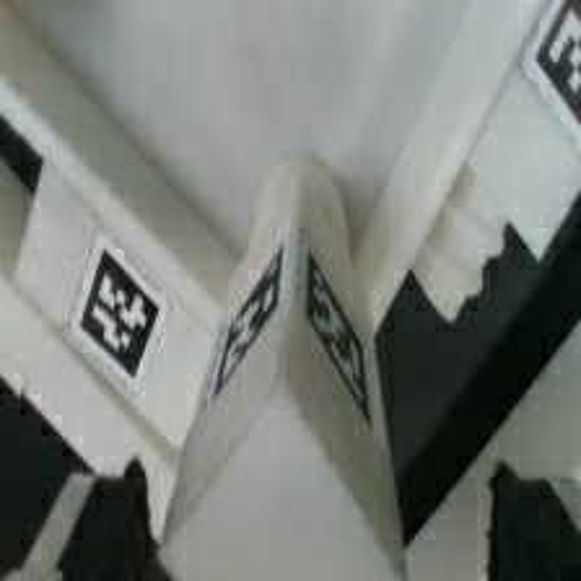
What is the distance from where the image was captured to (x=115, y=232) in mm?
129

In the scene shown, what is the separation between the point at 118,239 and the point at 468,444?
0.470 feet

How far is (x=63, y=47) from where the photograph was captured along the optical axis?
139mm

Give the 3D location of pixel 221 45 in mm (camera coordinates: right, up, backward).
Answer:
(-24, 45, -136)

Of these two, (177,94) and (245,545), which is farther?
(177,94)

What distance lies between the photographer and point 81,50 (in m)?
0.139

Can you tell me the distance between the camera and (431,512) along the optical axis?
0.182 m

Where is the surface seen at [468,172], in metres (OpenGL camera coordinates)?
(0.053, 0.020, -0.127)

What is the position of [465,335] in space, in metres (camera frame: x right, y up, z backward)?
(0.067, -0.011, -0.160)

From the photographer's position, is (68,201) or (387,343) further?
(387,343)

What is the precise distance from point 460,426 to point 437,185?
2.95 inches

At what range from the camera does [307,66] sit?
0.136 m

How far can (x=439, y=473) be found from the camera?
17.7 centimetres

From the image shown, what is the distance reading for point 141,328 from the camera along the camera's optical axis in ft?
0.448

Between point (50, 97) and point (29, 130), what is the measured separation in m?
0.010

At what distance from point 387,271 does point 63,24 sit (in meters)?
0.117

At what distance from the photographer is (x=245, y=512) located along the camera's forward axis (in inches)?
2.68

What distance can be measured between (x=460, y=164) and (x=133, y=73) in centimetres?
10.7

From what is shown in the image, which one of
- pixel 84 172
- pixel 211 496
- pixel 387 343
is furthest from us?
pixel 387 343

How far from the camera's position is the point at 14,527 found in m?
0.197

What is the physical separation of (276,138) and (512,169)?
75 millimetres

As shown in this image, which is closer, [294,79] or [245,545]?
[245,545]

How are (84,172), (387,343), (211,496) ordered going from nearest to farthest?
1. (211,496)
2. (84,172)
3. (387,343)
